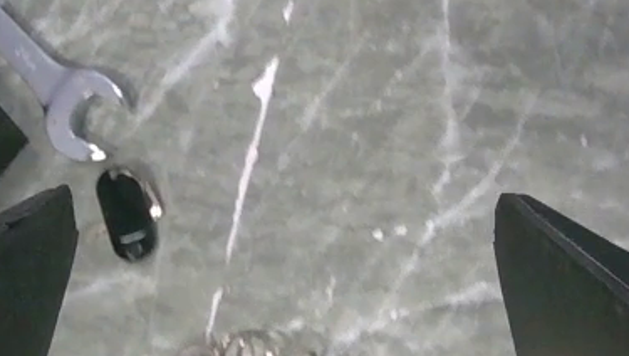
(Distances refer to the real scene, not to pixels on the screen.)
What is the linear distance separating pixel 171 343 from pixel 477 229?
0.156 metres

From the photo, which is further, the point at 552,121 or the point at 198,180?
the point at 198,180

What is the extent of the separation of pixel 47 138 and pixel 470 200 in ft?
0.740

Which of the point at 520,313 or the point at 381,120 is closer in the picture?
the point at 520,313

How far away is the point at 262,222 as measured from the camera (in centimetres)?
34.9

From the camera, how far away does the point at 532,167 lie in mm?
314

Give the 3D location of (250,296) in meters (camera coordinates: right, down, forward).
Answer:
(-0.030, 0.055, 0.348)

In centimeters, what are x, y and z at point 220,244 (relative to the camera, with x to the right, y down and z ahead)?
(-4.5, 3.1, 35.5)

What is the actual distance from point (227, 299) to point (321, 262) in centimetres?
5.0

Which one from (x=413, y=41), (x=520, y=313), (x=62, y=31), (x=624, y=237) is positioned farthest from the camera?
(x=62, y=31)

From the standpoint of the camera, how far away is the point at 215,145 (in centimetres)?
36.1

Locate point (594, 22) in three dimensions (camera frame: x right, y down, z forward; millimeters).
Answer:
(121, -67, 310)

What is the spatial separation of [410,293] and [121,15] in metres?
0.208

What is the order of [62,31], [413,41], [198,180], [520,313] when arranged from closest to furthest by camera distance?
[520,313] < [413,41] < [198,180] < [62,31]

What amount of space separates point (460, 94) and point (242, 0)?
0.121 metres

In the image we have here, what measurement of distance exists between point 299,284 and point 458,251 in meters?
0.075

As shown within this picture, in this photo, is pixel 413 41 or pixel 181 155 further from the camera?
pixel 181 155

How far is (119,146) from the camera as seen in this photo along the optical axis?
377mm

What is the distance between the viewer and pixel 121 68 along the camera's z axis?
381mm

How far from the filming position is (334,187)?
1.115 ft

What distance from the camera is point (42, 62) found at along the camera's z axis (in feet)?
1.279

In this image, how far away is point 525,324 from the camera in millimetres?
131

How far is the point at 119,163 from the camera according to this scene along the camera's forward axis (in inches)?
14.81
